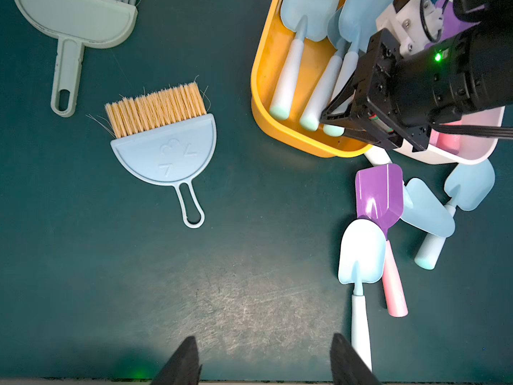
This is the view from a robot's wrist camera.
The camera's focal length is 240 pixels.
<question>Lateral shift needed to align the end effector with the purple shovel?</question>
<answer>6.1 in right</answer>
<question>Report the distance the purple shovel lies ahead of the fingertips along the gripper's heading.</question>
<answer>9.6 in</answer>
